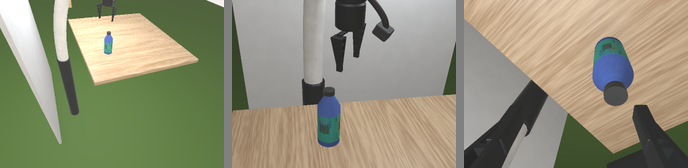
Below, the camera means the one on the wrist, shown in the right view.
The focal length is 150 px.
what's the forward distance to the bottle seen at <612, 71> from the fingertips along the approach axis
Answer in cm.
9.6

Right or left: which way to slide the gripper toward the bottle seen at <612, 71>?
right

